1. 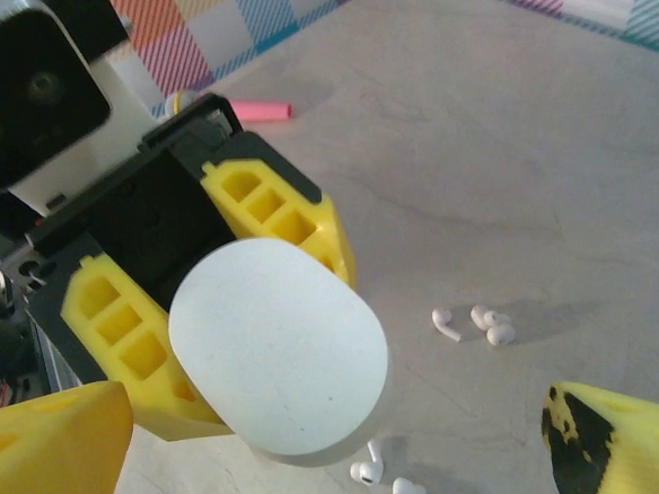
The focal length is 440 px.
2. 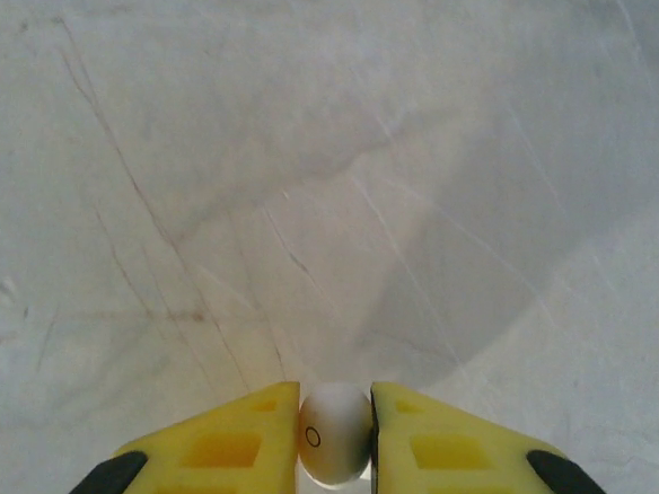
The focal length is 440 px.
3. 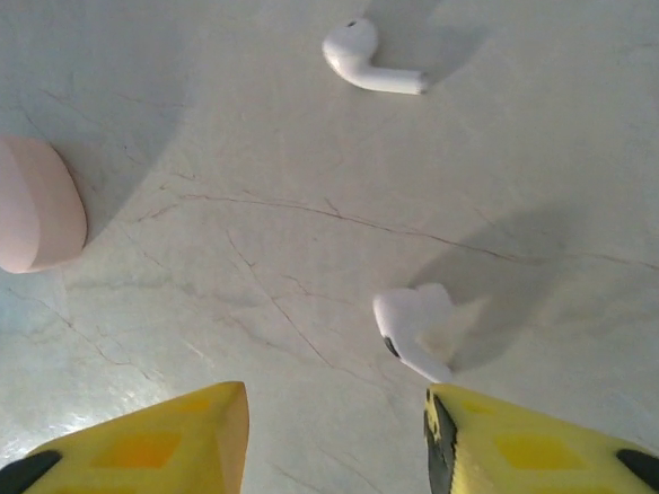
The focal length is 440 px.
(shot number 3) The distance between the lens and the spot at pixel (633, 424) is 4.6 in.
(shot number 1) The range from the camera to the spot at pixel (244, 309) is 4.0 in.
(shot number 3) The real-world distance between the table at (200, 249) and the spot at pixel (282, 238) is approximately 1.5 in.
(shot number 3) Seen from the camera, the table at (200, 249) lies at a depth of 6.7 in.
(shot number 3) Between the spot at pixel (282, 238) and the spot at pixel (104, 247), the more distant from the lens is the spot at pixel (104, 247).
